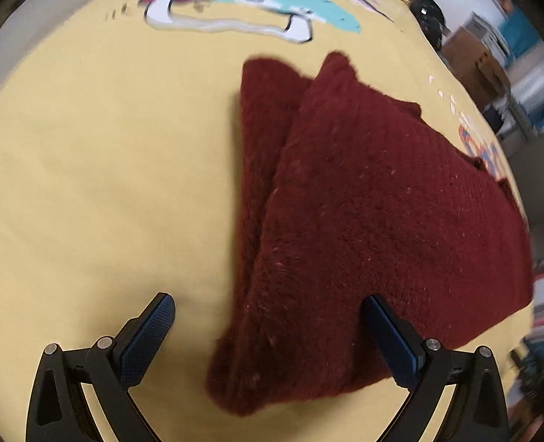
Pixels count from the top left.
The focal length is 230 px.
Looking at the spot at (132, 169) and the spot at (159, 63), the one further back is the spot at (159, 63).
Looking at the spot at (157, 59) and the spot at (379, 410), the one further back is the spot at (157, 59).
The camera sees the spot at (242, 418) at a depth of 4 inches.
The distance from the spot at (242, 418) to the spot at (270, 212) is 5 inches.
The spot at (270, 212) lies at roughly 5 inches from the camera.
